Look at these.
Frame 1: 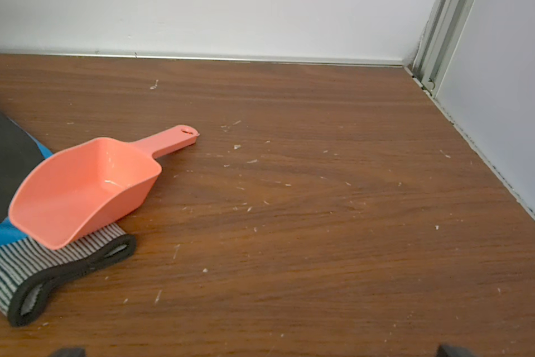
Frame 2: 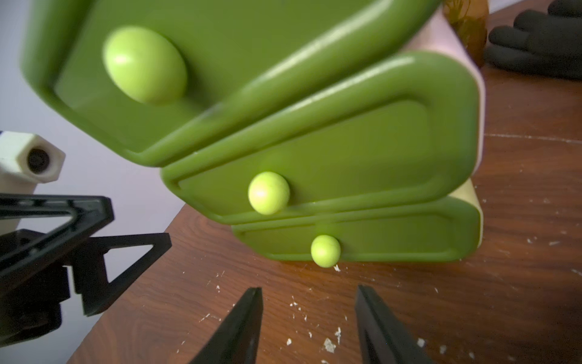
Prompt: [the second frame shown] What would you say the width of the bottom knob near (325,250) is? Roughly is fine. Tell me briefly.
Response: The breadth of the bottom knob near (325,250) is about 23 millimeters.

